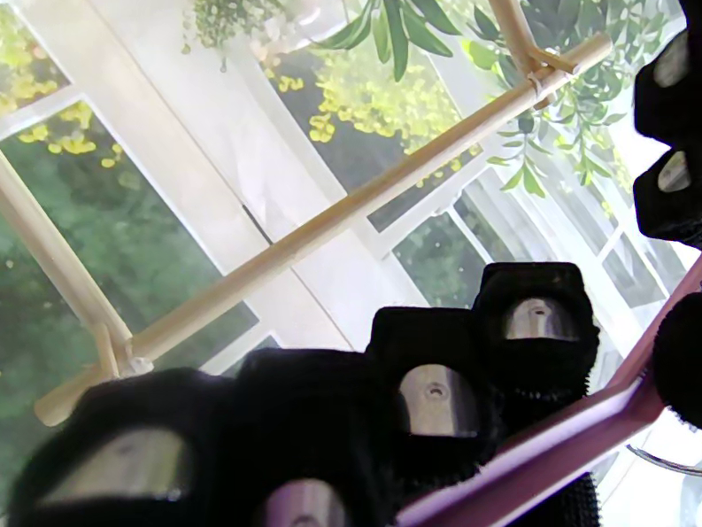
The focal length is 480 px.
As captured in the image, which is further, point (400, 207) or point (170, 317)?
point (400, 207)

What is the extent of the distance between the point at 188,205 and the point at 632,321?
0.513 metres

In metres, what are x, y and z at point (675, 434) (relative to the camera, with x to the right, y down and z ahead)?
(0.427, 0.225, 0.578)

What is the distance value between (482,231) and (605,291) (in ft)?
0.629

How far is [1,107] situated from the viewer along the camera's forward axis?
1.180 feet

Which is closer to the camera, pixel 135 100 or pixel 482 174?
pixel 135 100

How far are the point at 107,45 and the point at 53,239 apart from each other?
20.1 cm

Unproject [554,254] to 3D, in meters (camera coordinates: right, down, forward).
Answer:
(0.227, -0.010, 0.516)

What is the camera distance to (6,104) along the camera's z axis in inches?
14.22

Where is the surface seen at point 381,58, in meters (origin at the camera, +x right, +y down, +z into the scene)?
(0.031, -0.197, 0.476)

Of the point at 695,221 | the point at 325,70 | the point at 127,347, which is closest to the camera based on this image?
the point at 695,221

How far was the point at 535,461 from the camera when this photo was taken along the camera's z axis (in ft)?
0.269

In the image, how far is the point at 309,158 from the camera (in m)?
0.432

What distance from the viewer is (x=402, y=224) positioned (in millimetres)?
450

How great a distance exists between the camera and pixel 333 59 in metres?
0.454

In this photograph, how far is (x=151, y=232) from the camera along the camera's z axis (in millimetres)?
378

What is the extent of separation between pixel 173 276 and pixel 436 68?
32.9cm

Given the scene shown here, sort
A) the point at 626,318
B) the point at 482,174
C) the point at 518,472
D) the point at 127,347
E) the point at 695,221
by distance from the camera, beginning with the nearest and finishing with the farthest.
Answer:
the point at 518,472 → the point at 695,221 → the point at 127,347 → the point at 482,174 → the point at 626,318

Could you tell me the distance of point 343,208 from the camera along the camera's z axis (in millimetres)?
263

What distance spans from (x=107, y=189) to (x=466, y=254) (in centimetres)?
30.6

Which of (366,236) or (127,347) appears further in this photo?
(366,236)

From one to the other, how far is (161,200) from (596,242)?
466 millimetres

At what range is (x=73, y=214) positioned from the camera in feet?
1.200
